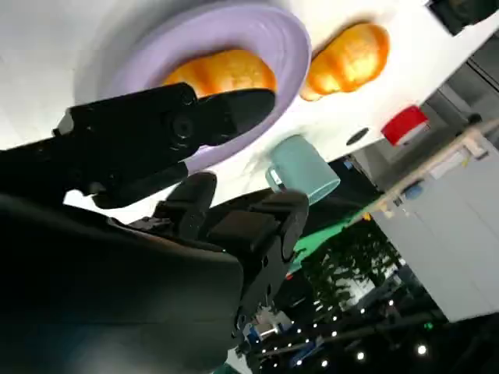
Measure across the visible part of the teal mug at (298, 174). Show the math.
Real size ~ 11.6 cm
Edges: (275, 146), (320, 200)
Size in the image = sqrt((320 - 275)**2 + (200 - 146)**2) = 70 px
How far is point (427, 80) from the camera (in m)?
0.592
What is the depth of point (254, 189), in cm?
60.1
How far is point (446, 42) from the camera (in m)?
0.480
